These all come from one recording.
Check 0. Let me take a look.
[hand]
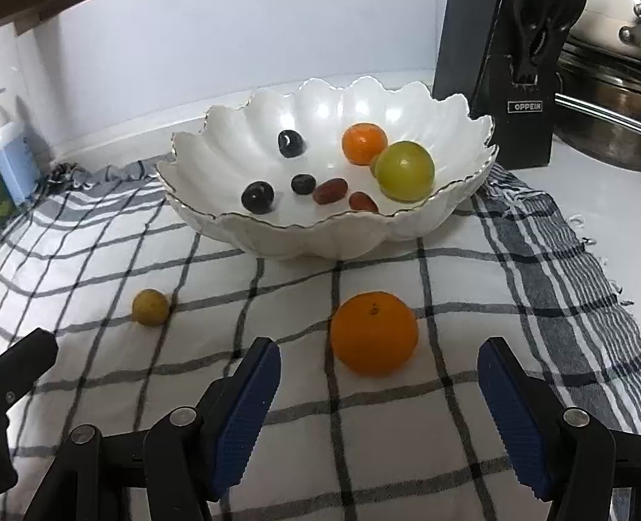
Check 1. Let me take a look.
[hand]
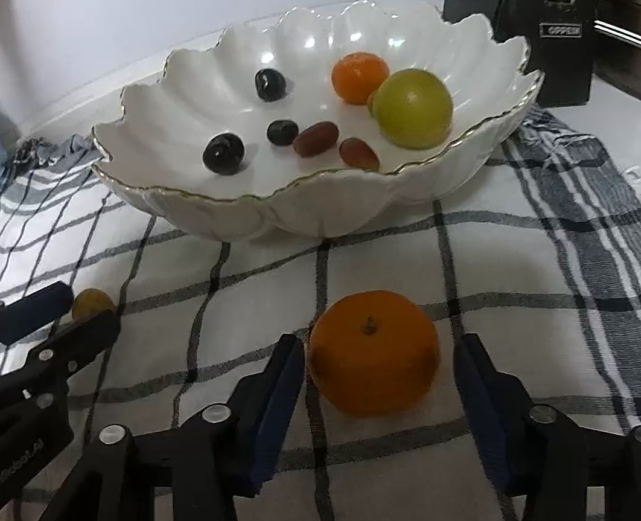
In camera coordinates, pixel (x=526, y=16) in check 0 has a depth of 0.221 metres.
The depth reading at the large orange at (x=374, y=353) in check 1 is 0.113 metres.
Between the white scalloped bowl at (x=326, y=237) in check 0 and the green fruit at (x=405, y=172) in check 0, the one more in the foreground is the white scalloped bowl.
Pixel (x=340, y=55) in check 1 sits 0.301 metres from the camera.
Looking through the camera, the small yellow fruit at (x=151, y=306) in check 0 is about 0.236 metres away.
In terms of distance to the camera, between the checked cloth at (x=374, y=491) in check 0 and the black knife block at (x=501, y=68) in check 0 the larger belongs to the black knife block.
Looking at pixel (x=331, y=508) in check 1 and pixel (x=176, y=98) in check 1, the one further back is pixel (x=176, y=98) in check 1.
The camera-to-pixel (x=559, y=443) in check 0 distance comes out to 0.061 metres.
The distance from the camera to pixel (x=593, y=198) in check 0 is 0.288 metres.
